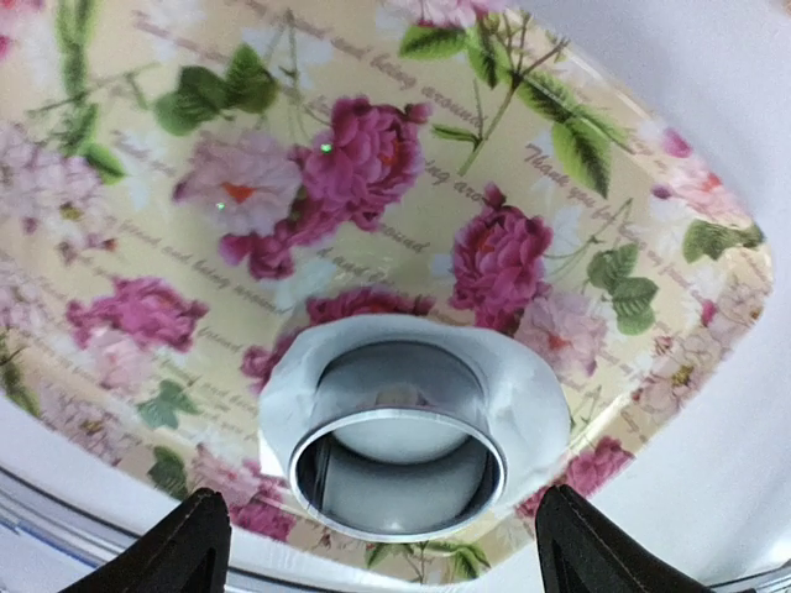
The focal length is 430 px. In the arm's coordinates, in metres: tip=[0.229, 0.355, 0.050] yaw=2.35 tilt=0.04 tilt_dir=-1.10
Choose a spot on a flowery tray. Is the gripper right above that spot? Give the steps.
Flowery tray: at (235, 176)
Going straight down, the gripper lands at: (399, 383)
Error right in the picture: about -0.045 m
Error up in the picture: about 0.070 m
Picture right, in the arm's axes = (cos(yaw), sin(yaw)) = (cos(2.35), sin(2.35)) = (-0.703, 0.711)
Picture up, in the arm's axes = (-sin(yaw), cos(yaw)) = (-0.711, -0.703)
Move = error right * picture right + error up * picture up = -0.045 * (-0.703, 0.711) + 0.070 * (-0.711, -0.703) = (-0.018, -0.081) m
Goal = tip + move = (0.229, 0.355) + (-0.018, -0.081) = (0.211, 0.274) m
Length of the move = sqrt((-0.018)^2 + (-0.081)^2) = 0.083 m
Lined up (within 0.02 m)? 0.083 >= 0.02, so no
